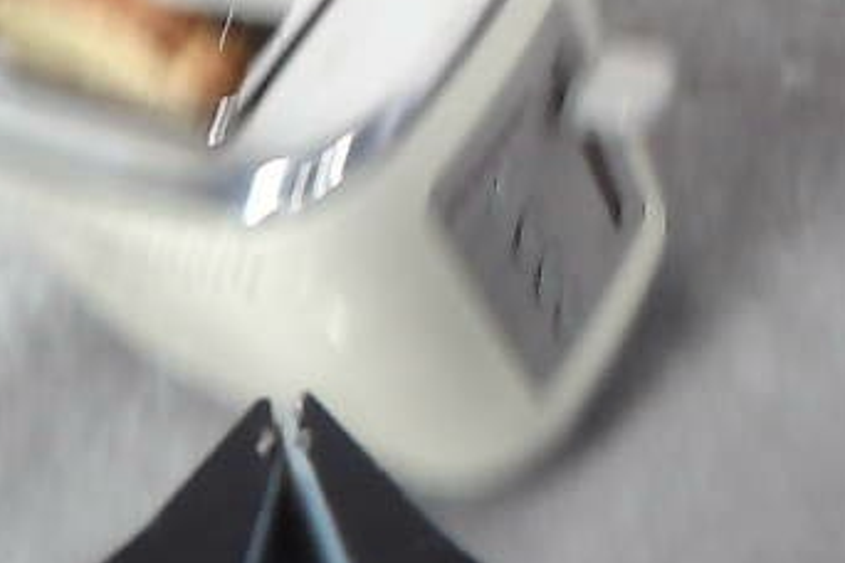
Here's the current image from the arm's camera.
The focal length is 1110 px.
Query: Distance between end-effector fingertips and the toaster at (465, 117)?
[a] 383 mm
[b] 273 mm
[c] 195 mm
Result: [c]
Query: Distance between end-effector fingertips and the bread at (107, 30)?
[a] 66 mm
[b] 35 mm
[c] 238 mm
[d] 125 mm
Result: [c]
